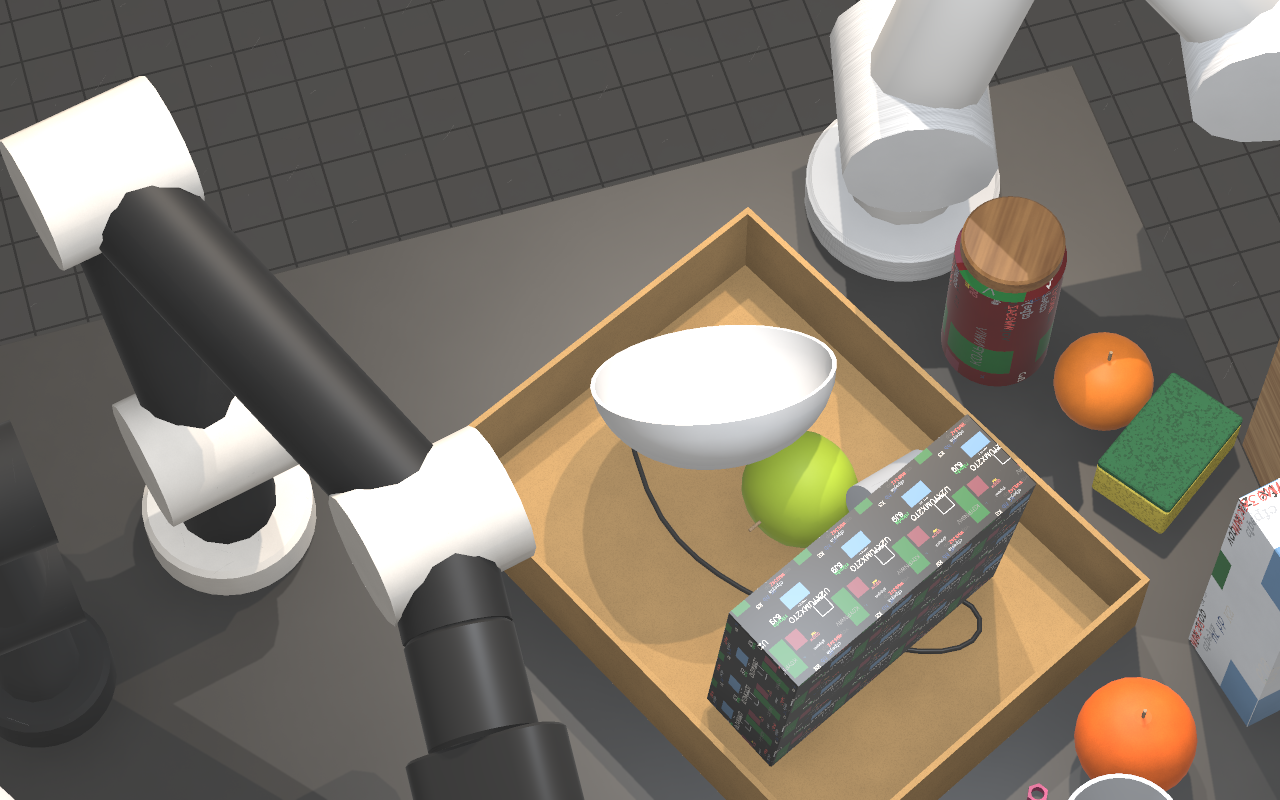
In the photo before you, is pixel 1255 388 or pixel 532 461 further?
pixel 1255 388

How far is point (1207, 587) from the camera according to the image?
213.6cm

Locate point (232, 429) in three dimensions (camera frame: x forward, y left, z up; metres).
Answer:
(2.099, 0.269, -0.020)

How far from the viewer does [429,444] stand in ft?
6.523

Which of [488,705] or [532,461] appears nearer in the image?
[488,705]

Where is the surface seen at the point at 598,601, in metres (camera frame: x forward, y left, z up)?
(2.224, 0.029, -0.141)

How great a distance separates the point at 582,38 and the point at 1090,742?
1.558 metres

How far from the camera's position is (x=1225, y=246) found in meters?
3.364

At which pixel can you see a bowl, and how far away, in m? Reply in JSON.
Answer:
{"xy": [715, 392], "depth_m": 2.254}

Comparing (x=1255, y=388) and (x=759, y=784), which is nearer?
(x=759, y=784)

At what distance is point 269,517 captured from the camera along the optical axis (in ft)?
7.281

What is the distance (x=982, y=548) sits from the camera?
2111 mm

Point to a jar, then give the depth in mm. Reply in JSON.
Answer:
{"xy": [1003, 291], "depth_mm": 2188}

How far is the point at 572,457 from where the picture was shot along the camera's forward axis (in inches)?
89.69

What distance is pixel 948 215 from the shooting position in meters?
2.335

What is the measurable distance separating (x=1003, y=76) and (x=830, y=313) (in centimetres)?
124.5

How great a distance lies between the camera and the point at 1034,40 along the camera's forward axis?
348.9 centimetres

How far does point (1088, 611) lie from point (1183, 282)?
3.888ft

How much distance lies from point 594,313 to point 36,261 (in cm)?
119.3
